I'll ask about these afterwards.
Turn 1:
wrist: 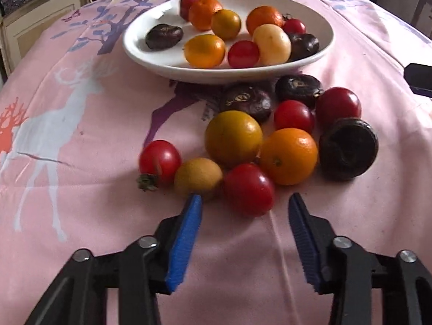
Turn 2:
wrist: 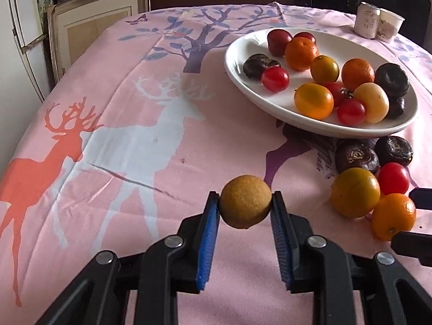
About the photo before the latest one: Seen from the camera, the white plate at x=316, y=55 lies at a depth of 0.19 meters.
